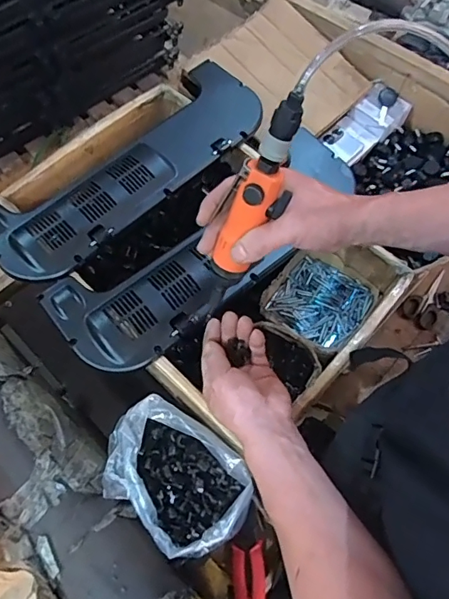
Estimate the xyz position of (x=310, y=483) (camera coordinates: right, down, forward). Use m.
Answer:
(0.085, 0.177, 0.468)

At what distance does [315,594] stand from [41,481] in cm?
31.4

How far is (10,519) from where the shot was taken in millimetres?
534

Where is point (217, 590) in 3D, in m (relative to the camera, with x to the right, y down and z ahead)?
(-0.008, 0.412, 0.698)

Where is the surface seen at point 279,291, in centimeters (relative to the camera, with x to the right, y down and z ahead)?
(9.6, -1.7, 80.5)

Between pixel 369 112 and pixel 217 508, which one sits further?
pixel 369 112

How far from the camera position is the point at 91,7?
1.652 meters

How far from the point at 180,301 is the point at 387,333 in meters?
0.452

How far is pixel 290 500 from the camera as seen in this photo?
457mm

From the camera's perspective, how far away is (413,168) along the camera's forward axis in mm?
856

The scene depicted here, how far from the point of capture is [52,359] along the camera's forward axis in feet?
2.794

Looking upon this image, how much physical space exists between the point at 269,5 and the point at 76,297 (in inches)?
26.94

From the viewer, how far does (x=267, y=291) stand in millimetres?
740

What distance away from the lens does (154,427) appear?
603 millimetres

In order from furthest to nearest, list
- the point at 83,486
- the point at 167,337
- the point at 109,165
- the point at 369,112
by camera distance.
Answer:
the point at 369,112 > the point at 109,165 > the point at 167,337 > the point at 83,486

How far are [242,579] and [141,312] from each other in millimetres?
408

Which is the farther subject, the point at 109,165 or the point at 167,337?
the point at 109,165

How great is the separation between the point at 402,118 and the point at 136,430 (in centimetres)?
73.4

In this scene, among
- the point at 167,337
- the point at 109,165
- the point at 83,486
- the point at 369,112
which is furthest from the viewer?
the point at 369,112

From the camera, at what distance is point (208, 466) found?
0.588m

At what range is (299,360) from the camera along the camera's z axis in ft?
2.378

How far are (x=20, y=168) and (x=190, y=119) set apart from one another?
3.766ft
